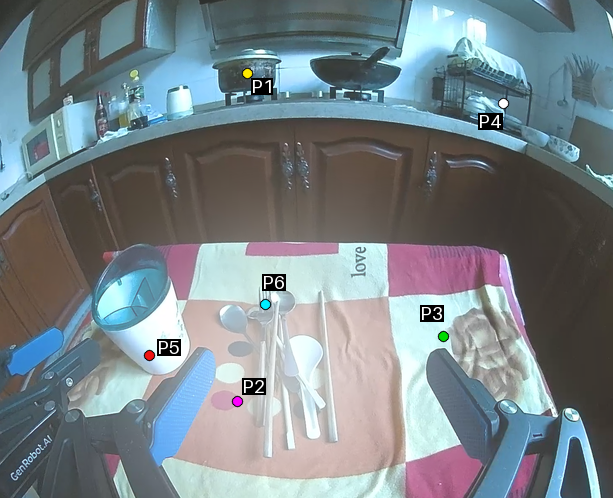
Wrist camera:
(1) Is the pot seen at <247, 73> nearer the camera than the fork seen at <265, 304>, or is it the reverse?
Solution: fork
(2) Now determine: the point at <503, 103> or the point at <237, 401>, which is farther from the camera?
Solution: point at <503, 103>
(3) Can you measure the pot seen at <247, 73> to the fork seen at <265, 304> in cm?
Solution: 79.8
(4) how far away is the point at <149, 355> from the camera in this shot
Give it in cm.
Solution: 26.5
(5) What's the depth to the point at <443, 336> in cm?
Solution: 34.0
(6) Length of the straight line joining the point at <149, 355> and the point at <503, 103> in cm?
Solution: 164.5
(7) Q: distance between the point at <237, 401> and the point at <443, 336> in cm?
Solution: 30.7
